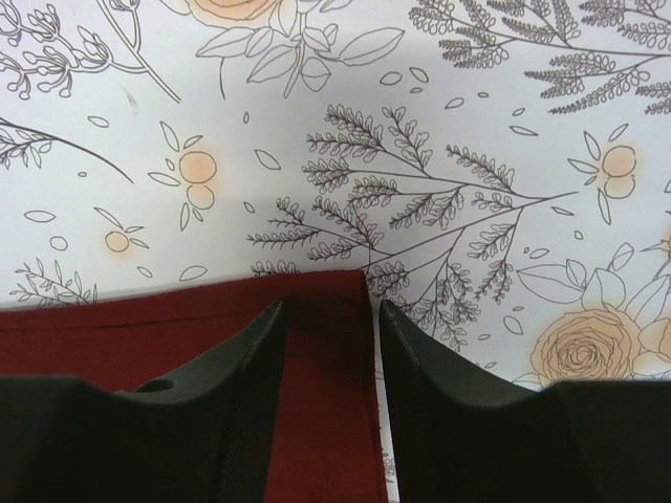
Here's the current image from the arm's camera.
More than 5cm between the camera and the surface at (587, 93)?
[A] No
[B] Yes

B

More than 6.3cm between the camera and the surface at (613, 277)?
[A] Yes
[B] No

A

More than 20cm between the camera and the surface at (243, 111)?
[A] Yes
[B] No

B

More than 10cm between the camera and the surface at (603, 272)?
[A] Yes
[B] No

A

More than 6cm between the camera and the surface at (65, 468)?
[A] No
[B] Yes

A

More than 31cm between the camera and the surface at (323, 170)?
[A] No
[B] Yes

A

